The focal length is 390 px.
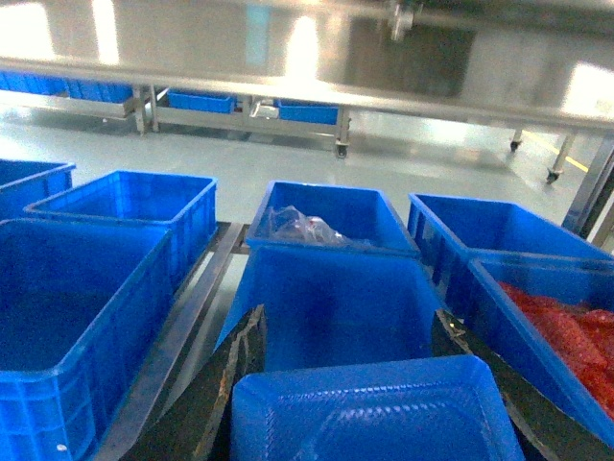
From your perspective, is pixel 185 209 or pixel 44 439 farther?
pixel 185 209

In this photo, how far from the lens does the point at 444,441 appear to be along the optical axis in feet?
0.196

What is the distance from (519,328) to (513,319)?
0.021 meters

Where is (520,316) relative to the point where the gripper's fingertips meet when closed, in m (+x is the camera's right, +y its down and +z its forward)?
(0.295, 0.090, 0.471)

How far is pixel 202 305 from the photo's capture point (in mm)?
783

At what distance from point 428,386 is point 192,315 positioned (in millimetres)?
738

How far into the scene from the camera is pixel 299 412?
2.39 inches

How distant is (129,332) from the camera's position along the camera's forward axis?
58.0cm

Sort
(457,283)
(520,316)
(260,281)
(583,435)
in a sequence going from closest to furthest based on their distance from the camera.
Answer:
(583,435) → (520,316) → (260,281) → (457,283)

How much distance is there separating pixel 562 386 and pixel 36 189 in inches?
47.60

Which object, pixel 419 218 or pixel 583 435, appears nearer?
pixel 583 435

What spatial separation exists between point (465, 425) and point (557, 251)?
3.582 feet

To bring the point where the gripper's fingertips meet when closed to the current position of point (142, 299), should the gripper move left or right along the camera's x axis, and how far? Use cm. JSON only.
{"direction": "left", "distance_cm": 28.9}

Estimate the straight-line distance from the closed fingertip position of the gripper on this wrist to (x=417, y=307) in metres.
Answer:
0.622

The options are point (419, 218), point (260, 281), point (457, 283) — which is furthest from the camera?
point (419, 218)

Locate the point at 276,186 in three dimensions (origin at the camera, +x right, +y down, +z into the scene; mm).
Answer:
(-119, -165, 1175)

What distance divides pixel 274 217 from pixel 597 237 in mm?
888

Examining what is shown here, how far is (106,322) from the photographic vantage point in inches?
19.15

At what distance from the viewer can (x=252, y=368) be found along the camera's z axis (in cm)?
6.4

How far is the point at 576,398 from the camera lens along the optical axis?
1.419ft

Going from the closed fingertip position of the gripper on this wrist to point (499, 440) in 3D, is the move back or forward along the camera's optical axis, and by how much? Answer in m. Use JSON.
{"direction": "back", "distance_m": 0.037}

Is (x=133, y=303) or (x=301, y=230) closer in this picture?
(x=133, y=303)

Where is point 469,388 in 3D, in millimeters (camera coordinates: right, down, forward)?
(26, 25, 66)

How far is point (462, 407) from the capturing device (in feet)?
0.219

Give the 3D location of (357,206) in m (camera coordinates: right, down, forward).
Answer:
(0.128, -0.108, 1.201)

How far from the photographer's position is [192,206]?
92.7 centimetres

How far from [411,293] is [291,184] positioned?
0.581 m
